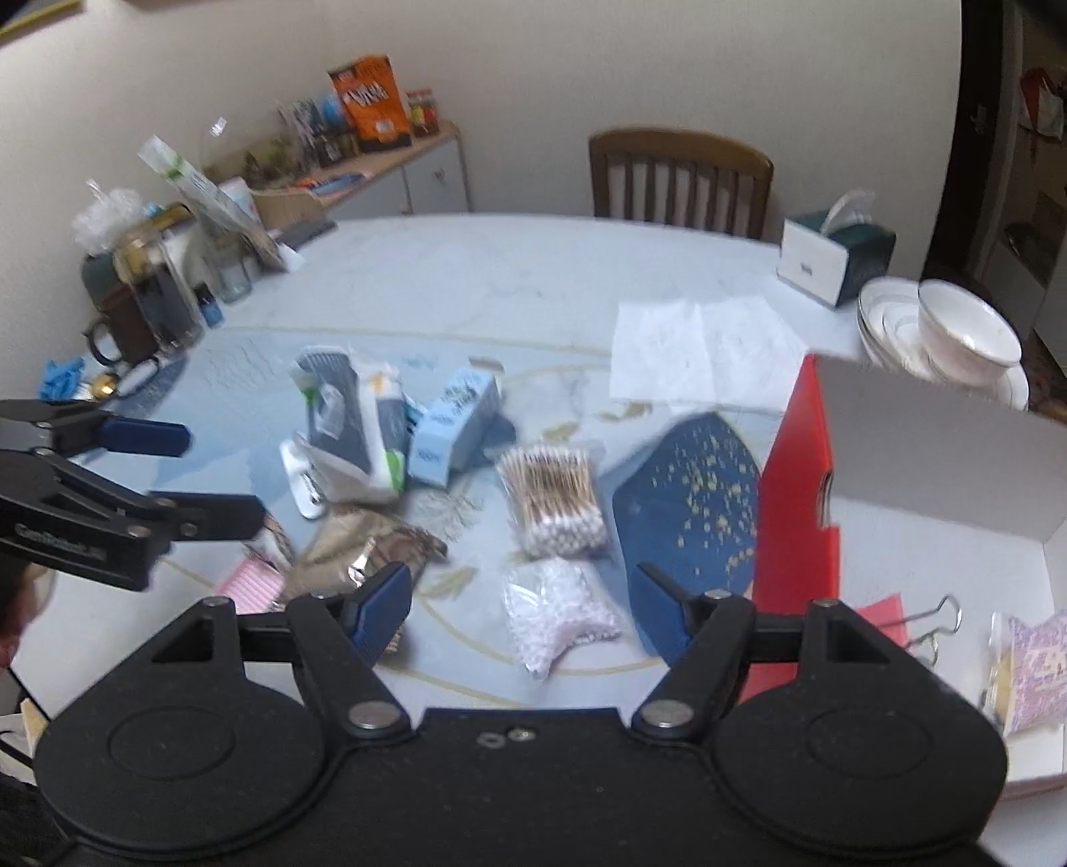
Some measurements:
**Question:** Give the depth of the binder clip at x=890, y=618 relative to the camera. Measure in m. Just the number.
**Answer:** 0.201

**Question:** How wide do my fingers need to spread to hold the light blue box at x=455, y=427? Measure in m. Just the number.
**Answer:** 0.044

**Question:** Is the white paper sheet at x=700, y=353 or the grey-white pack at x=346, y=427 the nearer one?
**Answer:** grey-white pack

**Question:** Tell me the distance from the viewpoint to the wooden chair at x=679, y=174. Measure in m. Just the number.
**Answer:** 1.029

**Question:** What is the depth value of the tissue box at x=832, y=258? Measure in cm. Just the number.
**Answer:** 36.9

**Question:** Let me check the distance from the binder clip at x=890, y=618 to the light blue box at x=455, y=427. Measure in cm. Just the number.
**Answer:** 28.4

